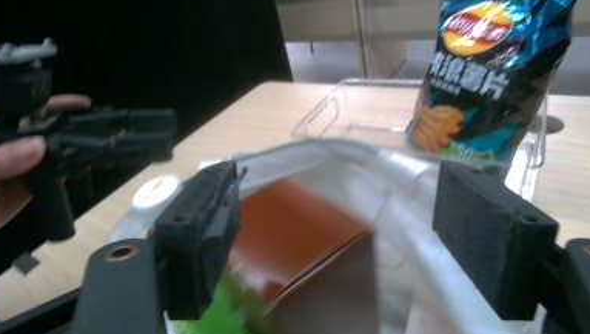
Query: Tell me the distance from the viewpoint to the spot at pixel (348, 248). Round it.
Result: Its depth is about 0.13 metres.
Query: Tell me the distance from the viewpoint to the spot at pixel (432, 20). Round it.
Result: Its depth is about 1.52 metres.
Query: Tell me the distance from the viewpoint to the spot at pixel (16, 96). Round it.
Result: Its depth is about 0.26 metres.
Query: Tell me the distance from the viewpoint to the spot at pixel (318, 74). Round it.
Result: Its depth is about 2.35 metres.
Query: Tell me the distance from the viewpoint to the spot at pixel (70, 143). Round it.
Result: Its depth is about 0.25 metres.
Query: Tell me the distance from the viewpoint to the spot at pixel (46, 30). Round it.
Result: Its depth is about 1.05 metres.
